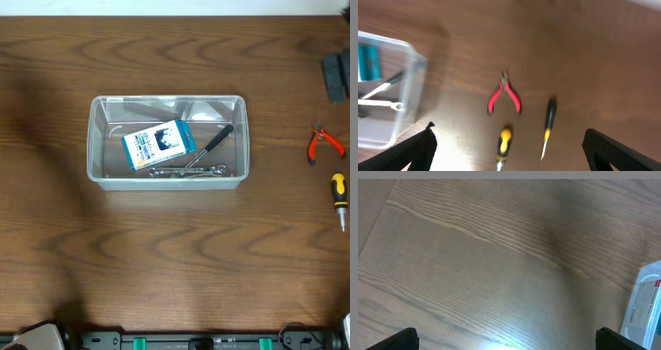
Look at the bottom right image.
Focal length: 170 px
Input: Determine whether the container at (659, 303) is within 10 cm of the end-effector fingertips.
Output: No
